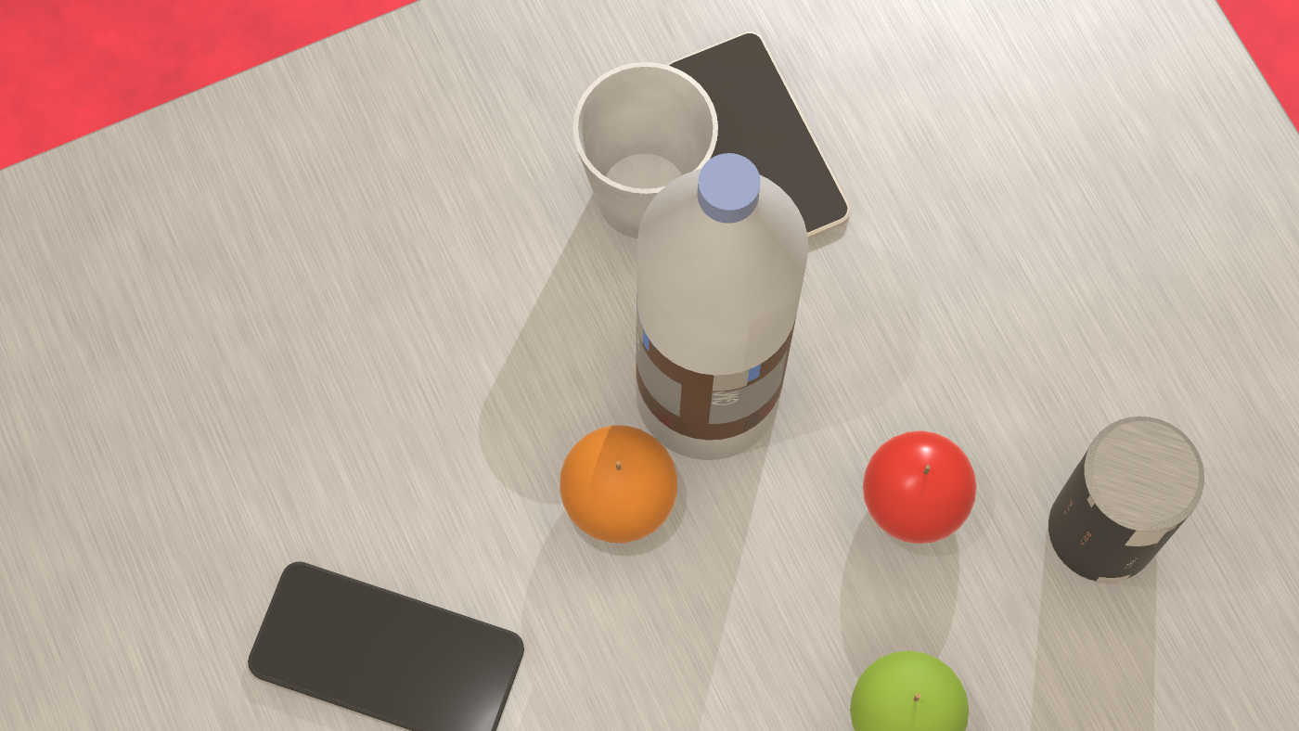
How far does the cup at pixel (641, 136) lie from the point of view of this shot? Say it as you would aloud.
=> one hundred forty-two centimetres
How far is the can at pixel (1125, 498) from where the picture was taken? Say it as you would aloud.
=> one hundred twenty-four centimetres
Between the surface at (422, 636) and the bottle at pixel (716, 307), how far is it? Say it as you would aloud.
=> thirty-one centimetres
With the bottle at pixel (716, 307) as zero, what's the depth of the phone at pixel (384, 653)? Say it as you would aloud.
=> eighteen centimetres
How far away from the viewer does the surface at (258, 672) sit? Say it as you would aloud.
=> one hundred thirty-two centimetres
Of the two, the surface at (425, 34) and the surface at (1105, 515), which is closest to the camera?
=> the surface at (1105, 515)
